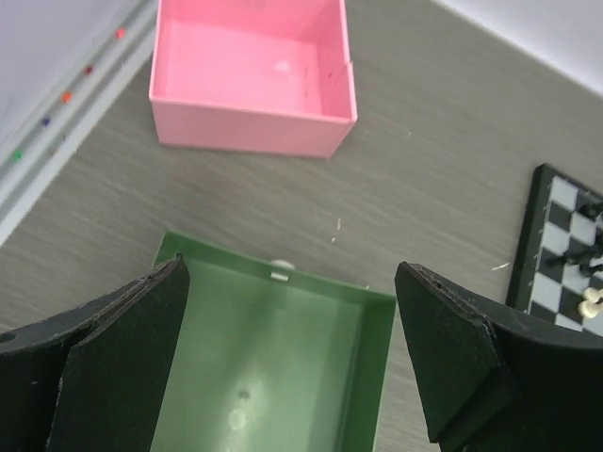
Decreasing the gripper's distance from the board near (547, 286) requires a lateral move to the right.
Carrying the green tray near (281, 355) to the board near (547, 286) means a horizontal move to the right in the frame.
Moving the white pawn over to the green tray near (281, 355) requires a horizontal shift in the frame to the left.
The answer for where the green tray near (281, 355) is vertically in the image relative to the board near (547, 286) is down.
